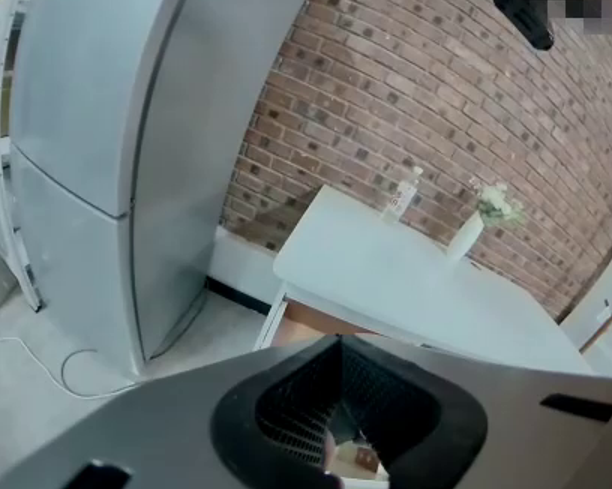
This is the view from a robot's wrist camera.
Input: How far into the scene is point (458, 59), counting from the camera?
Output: 54.6 cm
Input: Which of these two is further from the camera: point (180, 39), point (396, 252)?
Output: Point (396, 252)
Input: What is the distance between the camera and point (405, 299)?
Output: 42.3 cm
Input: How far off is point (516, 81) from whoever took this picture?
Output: 51.7 cm
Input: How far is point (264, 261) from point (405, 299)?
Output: 71.6 cm
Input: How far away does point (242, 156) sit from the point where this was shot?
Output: 85.8 cm
